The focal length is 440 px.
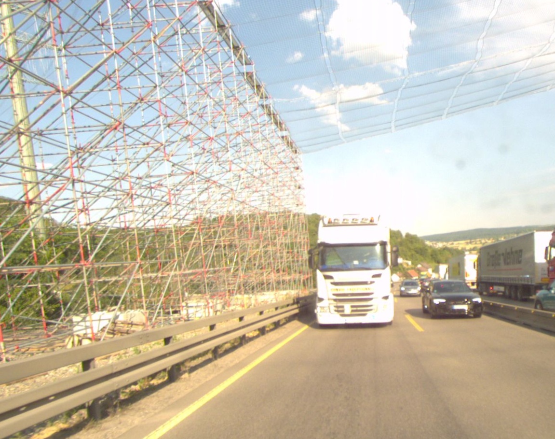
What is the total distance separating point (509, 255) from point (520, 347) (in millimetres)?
19952

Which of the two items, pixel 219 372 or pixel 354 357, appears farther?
pixel 354 357

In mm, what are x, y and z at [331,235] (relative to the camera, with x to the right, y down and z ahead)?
(1761, 504, 13670)

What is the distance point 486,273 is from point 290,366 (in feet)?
94.8

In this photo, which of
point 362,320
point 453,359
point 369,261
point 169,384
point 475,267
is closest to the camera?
point 169,384

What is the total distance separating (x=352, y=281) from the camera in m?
13.2

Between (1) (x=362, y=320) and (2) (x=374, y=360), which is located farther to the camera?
(1) (x=362, y=320)

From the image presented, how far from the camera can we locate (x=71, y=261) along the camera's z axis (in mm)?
21247

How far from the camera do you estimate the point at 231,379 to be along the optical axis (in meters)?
7.61

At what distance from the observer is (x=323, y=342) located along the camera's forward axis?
11571 millimetres

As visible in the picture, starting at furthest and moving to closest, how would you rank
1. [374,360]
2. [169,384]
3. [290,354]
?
[290,354] > [374,360] > [169,384]

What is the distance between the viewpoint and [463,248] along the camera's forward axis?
138 ft

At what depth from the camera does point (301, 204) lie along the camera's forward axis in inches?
1948

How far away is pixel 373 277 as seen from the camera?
14537 millimetres

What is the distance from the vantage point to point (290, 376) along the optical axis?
24.9 ft

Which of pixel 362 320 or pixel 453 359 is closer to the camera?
pixel 453 359

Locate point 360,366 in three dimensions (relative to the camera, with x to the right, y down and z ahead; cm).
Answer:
(160, 279, 795)

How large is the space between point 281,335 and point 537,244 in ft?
51.0

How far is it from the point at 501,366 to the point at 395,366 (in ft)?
6.37

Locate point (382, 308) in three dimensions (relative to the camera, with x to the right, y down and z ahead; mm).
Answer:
(3553, 2953, 14062)

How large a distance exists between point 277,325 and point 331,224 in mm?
3991

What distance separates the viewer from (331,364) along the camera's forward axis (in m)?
8.40

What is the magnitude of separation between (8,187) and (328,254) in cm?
887
